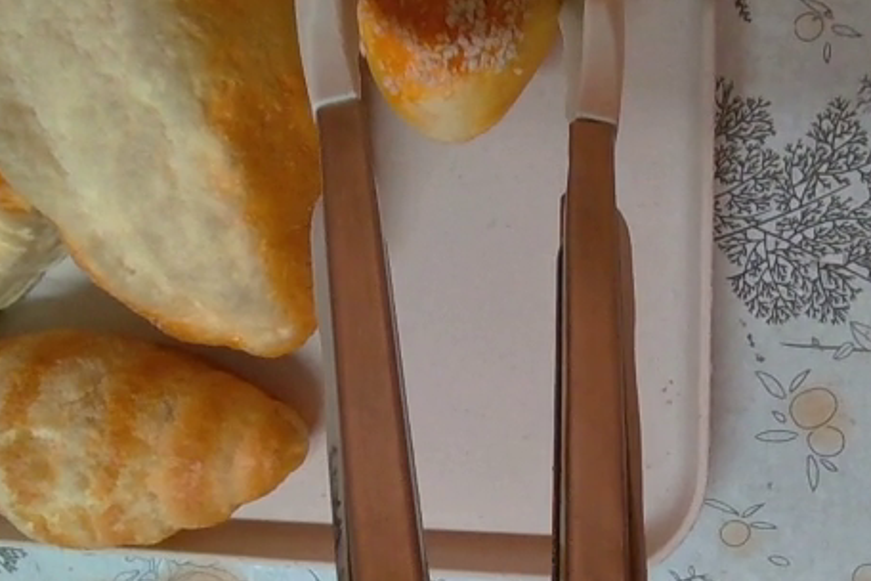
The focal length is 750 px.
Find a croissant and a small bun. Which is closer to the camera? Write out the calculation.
Croissant: at (94, 465), depth ≈ 20.7 cm
Small bun: at (449, 35), depth ≈ 13.6 cm
Compare the depths: 13.6 < 20.7
Answer: small bun
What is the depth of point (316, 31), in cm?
10.5
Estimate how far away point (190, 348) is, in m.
0.240
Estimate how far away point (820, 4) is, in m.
0.195
